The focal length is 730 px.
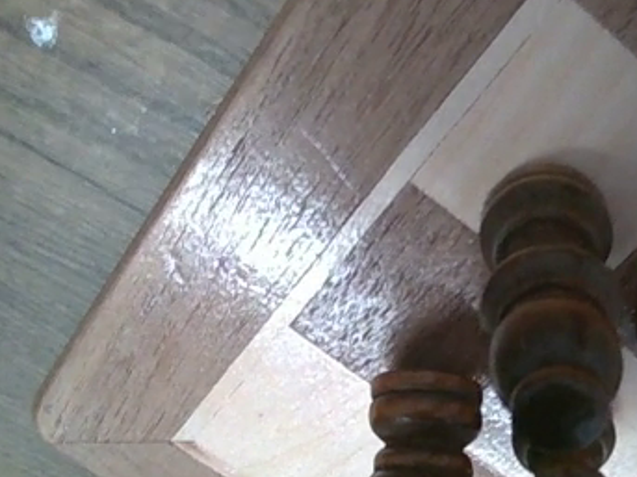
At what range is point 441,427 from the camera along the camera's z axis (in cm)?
9.6

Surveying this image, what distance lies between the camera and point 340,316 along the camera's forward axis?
0.361ft

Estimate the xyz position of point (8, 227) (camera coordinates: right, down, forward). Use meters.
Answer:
(-0.059, -0.002, 0.148)

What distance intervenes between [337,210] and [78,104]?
57mm

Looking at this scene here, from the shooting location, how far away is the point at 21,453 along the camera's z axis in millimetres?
173

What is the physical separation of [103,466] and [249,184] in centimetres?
6.4

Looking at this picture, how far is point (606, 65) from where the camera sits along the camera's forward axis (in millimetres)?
87

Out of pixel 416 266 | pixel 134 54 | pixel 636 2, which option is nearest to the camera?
pixel 636 2

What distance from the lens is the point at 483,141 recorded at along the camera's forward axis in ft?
0.31

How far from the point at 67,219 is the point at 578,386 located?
0.11m

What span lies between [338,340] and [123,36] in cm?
6.2

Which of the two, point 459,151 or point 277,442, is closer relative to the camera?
point 459,151

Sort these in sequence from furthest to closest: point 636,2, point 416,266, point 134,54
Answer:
point 134,54, point 416,266, point 636,2

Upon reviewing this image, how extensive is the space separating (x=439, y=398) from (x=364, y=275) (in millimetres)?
21

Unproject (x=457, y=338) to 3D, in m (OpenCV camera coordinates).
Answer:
(0.021, 0.015, 0.107)

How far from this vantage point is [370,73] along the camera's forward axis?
0.09 meters

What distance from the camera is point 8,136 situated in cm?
14.0

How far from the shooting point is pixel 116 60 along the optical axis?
129 mm

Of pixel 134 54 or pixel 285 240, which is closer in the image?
pixel 285 240

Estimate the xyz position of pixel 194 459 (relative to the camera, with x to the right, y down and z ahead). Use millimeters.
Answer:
(-22, 39, 129)

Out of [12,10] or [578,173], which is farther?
[12,10]

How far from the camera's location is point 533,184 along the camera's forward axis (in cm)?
8.9
